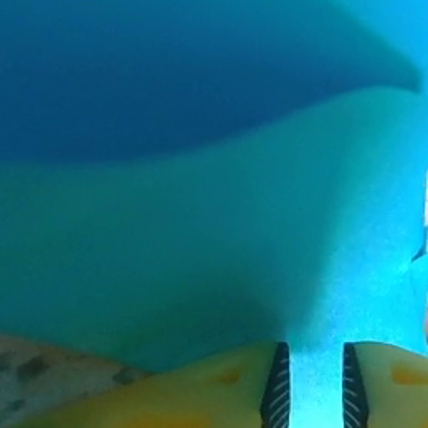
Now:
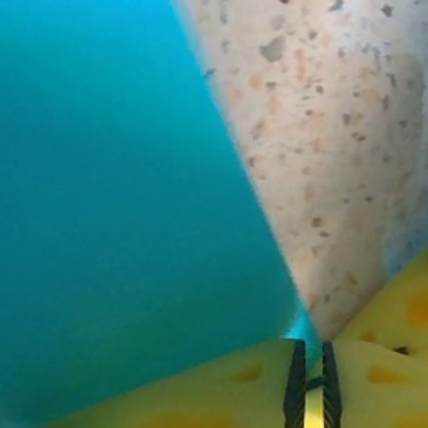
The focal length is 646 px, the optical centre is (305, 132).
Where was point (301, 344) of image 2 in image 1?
on the gripper
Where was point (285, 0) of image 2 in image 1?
out of view
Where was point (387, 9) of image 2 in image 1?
out of view
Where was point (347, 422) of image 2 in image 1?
on the gripper
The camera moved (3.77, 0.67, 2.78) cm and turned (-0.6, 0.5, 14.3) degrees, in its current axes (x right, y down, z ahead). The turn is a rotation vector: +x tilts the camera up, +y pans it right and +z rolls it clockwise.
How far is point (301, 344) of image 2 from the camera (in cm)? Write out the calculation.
In image 1: it moves with the camera, so can't triangulate
Depth ≈ 8.8 cm
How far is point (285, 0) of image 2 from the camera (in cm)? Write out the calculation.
In image 1: out of view, so can't triangulate
Depth ≈ 9.0 cm
